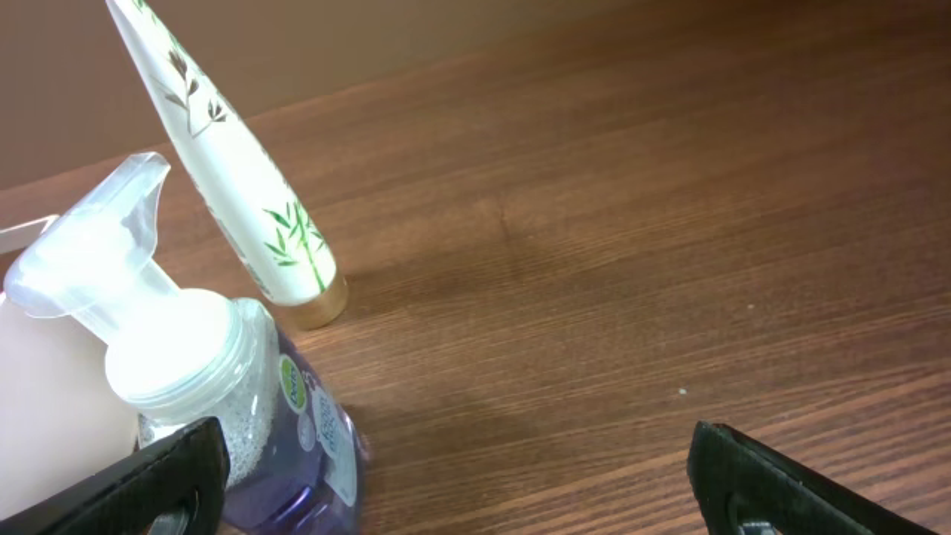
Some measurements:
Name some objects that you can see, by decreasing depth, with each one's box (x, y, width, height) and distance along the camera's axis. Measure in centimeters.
1. white container: [0, 215, 137, 304]; 24.1 cm
2. white container: [106, 0, 242, 328]; 23.9 cm
3. purple bottle: [140, 290, 226, 245]; 17.2 cm

